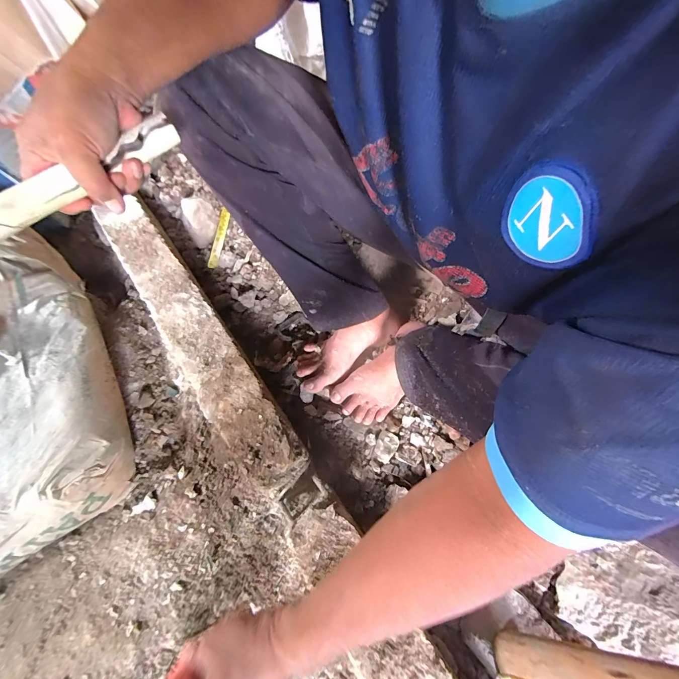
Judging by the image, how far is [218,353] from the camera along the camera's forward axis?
46.7 cm

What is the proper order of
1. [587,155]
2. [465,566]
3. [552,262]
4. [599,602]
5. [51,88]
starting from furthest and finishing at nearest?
1. [599,602]
2. [51,88]
3. [465,566]
4. [552,262]
5. [587,155]

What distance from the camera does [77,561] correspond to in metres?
0.43

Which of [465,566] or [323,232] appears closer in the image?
[465,566]

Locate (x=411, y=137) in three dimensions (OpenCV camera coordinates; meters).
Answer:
(0.051, -0.143, 0.218)

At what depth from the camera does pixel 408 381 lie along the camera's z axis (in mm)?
513

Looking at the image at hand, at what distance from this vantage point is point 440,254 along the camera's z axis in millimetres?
281

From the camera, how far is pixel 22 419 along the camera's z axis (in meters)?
0.40

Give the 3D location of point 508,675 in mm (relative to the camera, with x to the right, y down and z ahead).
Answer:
(196, 389, 358)

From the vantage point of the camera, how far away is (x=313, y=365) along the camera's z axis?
0.57 m

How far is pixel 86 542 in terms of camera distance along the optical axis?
44.2 centimetres

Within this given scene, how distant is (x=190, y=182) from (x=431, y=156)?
583 millimetres

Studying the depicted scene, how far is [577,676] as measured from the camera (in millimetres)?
310

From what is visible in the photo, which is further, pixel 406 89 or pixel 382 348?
pixel 382 348

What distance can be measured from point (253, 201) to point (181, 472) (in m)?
0.41

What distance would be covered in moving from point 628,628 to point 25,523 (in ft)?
2.51

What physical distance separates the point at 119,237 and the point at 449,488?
630mm

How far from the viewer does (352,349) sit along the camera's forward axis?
558 mm

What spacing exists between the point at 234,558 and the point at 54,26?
0.88 meters

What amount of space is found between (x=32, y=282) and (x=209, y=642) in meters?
0.52

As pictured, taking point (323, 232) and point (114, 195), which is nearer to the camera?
point (114, 195)

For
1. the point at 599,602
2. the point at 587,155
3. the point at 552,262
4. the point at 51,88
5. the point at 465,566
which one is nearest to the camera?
the point at 587,155

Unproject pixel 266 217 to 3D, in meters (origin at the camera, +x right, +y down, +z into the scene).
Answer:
(-0.099, -0.166, 0.421)
